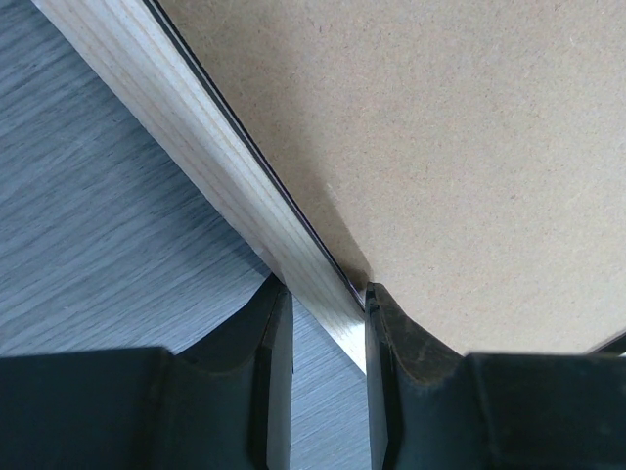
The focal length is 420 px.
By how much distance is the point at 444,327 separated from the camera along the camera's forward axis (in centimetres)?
19.7

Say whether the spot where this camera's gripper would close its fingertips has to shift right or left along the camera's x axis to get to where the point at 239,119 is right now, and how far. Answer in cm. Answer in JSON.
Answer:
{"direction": "left", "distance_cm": 2.6}

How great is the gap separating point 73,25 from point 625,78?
0.519ft

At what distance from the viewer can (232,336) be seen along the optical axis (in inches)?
3.58

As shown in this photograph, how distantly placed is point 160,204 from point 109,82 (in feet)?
0.127

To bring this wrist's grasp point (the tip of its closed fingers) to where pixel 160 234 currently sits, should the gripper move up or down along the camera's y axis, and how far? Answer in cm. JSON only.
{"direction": "up", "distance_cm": 1.9}

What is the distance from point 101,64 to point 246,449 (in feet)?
0.255

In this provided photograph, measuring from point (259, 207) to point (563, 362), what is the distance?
90mm

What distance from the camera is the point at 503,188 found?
15.0cm

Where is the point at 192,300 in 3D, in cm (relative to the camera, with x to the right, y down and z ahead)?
(-4.1, 2.2, 14.7)

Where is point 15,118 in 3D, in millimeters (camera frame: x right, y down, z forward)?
(-66, -26, 98)

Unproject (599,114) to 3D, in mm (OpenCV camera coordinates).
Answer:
(100, -42, 140)

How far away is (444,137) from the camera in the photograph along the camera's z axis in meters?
0.129

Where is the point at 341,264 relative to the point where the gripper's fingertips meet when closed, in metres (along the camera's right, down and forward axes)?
(0.003, -0.008, 0.003)

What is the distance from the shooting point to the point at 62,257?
0.122m

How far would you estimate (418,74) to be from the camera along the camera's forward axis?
0.113 m

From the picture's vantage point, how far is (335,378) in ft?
0.678

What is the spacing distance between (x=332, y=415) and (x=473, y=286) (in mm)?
108

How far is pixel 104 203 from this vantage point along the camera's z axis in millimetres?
116

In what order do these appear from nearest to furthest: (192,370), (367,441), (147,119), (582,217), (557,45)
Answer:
1. (192,370)
2. (147,119)
3. (557,45)
4. (582,217)
5. (367,441)

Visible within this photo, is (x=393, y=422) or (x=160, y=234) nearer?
(x=393, y=422)

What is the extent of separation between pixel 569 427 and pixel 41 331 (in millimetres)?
149

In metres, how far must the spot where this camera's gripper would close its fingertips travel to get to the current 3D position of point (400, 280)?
0.033

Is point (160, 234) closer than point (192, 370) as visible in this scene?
No

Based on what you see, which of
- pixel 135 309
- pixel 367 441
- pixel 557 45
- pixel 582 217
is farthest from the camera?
pixel 367 441

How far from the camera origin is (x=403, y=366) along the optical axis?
0.071 metres

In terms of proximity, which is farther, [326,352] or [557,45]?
[326,352]
